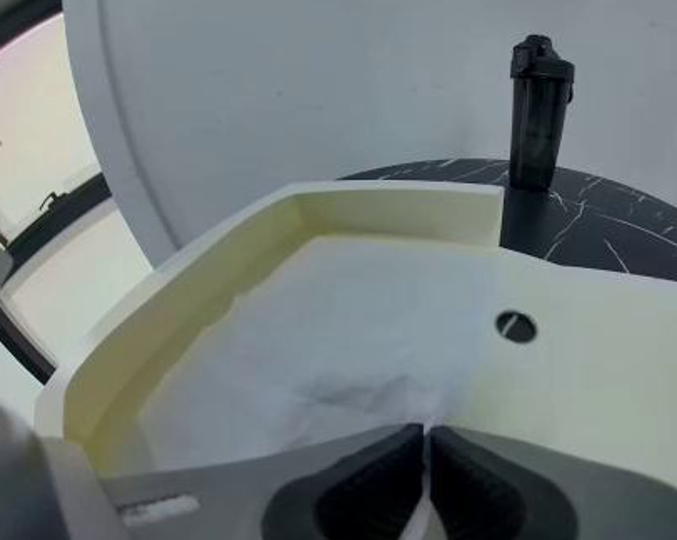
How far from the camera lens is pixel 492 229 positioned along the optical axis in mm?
181

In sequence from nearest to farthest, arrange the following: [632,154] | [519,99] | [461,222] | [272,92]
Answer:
[461,222] → [519,99] → [632,154] → [272,92]

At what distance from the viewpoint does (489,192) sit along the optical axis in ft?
0.535

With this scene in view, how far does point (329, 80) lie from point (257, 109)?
12.15 inches

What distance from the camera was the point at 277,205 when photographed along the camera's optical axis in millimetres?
248

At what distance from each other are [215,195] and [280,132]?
1.110 feet

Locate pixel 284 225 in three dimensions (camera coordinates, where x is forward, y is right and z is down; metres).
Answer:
(0.262, -0.055, -0.044)

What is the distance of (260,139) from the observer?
3.137 ft

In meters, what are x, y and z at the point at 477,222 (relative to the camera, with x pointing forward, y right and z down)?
(0.184, 0.111, -0.042)

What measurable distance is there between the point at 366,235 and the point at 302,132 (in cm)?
93.3

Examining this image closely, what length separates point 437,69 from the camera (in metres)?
0.694

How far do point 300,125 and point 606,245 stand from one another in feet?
3.548

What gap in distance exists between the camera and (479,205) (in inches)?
6.80

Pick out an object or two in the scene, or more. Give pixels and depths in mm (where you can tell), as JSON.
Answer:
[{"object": "pale yellow flat tray", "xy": [667, 382]}, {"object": "round black marble desk", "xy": [624, 230], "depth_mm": 174}]

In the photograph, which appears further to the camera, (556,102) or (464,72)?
(464,72)

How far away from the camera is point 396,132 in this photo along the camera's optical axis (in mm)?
1000

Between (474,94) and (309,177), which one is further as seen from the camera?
(309,177)

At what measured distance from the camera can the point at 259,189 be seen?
1027 mm
